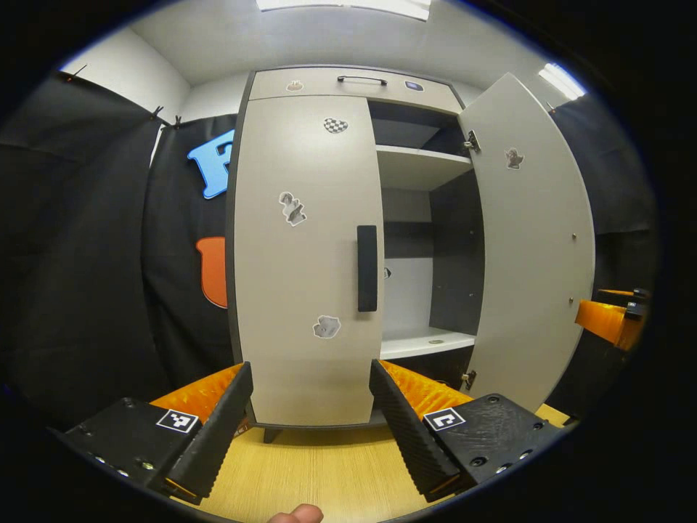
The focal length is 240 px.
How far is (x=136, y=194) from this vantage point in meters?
0.538

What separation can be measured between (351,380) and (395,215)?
19.98 inches

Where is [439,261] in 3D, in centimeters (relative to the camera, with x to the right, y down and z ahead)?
(26.4, -0.2, 63.5)

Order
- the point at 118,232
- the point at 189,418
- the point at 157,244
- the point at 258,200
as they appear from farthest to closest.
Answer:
the point at 157,244
the point at 118,232
the point at 258,200
the point at 189,418

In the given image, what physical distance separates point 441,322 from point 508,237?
0.371 meters

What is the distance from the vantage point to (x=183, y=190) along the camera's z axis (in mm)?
701

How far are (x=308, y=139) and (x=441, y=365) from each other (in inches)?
26.67

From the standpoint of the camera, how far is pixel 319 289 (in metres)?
0.351

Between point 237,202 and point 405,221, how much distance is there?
481 millimetres

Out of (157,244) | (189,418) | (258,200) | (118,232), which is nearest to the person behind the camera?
(189,418)

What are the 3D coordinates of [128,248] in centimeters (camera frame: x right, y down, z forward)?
(-73.1, -5.4, 51.8)

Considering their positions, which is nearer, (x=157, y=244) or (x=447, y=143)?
(x=447, y=143)

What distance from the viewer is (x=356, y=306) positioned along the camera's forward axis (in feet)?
1.175

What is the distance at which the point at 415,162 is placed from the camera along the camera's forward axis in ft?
1.405

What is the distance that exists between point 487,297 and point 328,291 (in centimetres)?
31.7

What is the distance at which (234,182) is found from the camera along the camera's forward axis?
1.076 feet

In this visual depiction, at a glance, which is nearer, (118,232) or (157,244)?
(118,232)

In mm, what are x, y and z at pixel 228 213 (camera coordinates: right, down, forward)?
(-189, -89, 327)

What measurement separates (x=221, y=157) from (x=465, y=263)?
95.4 cm

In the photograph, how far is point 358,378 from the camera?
1.194 feet

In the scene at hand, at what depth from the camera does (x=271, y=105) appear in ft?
1.092

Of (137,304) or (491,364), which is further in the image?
(137,304)

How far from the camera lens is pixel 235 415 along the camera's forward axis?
3.38 inches
